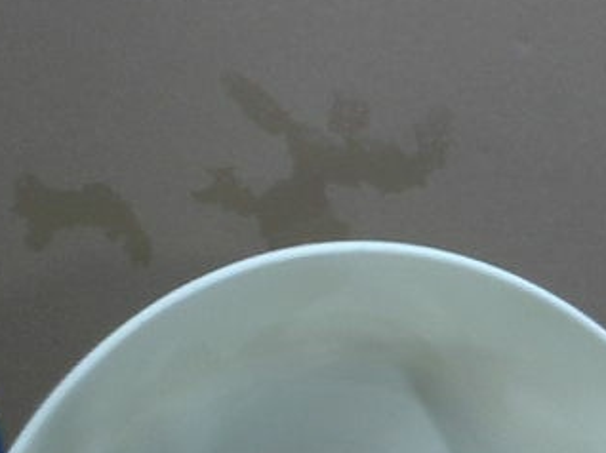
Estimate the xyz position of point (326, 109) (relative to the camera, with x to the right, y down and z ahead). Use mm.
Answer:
(5, -26, 198)

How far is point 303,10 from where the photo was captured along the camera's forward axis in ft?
0.666

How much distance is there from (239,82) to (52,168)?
45mm

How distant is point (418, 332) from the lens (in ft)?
0.543

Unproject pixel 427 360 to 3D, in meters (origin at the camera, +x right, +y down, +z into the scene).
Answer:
(0.024, 0.025, 0.171)

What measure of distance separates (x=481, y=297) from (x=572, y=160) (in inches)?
2.64

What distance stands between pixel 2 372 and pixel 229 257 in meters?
0.050

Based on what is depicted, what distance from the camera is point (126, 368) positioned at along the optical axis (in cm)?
14.6

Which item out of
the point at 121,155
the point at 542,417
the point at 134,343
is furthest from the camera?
the point at 121,155

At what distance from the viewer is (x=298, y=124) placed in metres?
0.197

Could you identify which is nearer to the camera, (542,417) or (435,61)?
(542,417)

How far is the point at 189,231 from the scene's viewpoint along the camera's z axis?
189 millimetres

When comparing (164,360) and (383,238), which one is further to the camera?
(383,238)

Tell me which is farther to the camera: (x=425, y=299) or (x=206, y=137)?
(x=206, y=137)

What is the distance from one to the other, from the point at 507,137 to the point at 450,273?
6.6 cm

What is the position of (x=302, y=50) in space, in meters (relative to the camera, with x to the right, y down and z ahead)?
(0.000, -0.040, 0.201)

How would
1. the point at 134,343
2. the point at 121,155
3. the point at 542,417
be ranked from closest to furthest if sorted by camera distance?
the point at 134,343
the point at 542,417
the point at 121,155

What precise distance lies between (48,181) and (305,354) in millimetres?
65

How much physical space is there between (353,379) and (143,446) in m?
0.042

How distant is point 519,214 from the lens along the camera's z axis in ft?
0.652

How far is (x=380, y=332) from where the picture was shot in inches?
6.60

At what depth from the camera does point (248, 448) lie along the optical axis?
17.6 cm

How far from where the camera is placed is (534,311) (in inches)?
5.84
